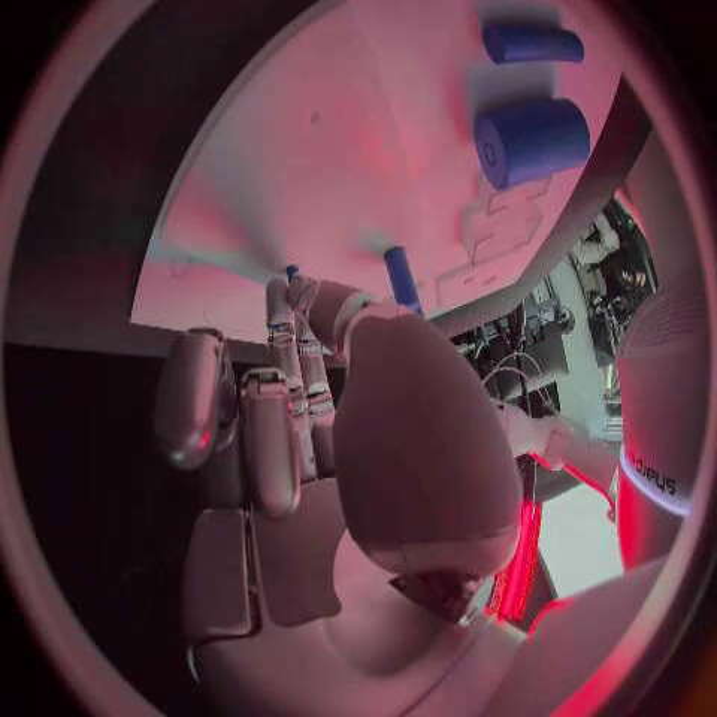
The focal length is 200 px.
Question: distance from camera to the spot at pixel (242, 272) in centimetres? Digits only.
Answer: 12.4

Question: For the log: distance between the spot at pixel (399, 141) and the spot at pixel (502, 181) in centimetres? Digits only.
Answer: 5.2

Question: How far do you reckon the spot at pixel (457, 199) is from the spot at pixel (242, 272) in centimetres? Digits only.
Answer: 15.6

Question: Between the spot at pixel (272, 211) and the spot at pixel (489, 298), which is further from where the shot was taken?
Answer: spot at pixel (489, 298)

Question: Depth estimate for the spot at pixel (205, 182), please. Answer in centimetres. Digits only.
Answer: 6.2

